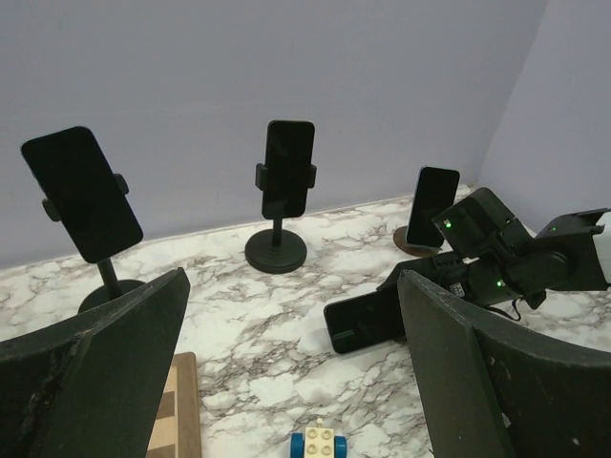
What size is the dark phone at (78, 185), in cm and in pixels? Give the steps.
Physical size: about 14.5 cm
Opposite edges: (52, 134), (115, 254)
Apparent size = sqrt((115 - 52)^2 + (254 - 134)^2) = 136 px
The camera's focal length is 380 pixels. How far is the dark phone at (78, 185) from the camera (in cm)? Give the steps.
Distance = focal length * physical size / apparent size = 380 * 14.5 / 136 = 40.5 cm
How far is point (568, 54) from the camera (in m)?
0.720
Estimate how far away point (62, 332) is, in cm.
8.5
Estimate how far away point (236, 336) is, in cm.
53.8
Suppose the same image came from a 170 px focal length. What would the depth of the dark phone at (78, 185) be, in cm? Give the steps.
Distance = focal length * physical size / apparent size = 170 * 14.5 / 136 = 18.1 cm
